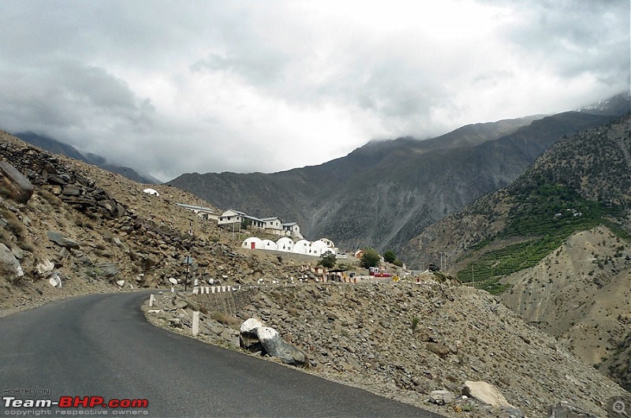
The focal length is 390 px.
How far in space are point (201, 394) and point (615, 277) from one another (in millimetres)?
92195

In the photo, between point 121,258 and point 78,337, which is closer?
point 78,337

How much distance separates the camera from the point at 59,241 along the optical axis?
24922 millimetres

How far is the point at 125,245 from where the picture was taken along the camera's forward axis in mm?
30641

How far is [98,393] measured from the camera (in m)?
6.39

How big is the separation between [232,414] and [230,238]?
55.8 meters

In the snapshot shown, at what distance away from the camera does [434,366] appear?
26.4 meters

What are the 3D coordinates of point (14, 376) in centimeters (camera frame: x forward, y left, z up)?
(705, 540, -301)

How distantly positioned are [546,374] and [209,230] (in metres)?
43.2

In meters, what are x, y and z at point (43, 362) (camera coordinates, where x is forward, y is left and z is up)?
(7.96, 5.51, -3.11)

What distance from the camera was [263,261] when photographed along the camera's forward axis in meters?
42.9

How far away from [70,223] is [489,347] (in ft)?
118

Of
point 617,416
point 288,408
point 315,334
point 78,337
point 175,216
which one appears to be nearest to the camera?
point 288,408

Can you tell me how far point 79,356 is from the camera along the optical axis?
8414mm

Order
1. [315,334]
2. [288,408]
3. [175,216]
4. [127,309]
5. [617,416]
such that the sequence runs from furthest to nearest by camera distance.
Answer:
[175,216]
[617,416]
[315,334]
[127,309]
[288,408]

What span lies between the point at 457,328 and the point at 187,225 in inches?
1404

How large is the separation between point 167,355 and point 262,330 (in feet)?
9.34

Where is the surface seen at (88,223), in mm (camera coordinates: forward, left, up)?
(30438, 17570, -1131)

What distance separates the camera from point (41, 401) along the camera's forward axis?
19.8 ft

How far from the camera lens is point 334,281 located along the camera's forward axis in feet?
128

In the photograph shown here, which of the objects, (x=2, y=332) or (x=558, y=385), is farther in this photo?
(x=558, y=385)

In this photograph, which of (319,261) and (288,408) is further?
(319,261)

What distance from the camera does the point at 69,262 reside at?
24266 millimetres
